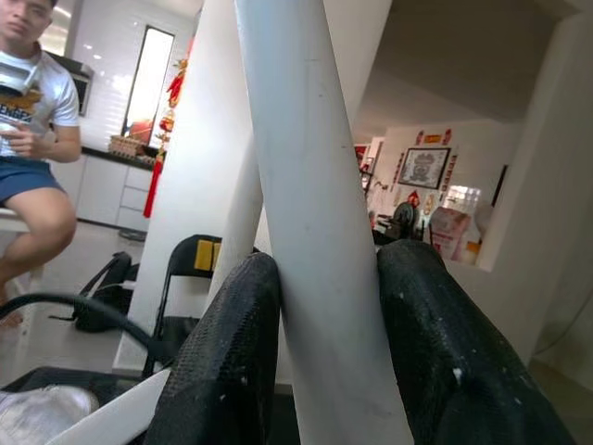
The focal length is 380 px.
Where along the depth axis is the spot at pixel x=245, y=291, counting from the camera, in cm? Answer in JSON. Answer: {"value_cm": 7.5}
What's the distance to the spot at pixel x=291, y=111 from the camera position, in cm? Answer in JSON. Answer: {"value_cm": 9.2}
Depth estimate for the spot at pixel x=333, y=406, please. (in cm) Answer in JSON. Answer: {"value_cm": 8.7}
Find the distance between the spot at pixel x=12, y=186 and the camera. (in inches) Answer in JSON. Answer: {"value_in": 44.2}
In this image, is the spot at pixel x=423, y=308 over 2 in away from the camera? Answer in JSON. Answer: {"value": true}
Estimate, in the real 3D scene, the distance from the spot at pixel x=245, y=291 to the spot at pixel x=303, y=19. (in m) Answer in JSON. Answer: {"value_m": 0.071}
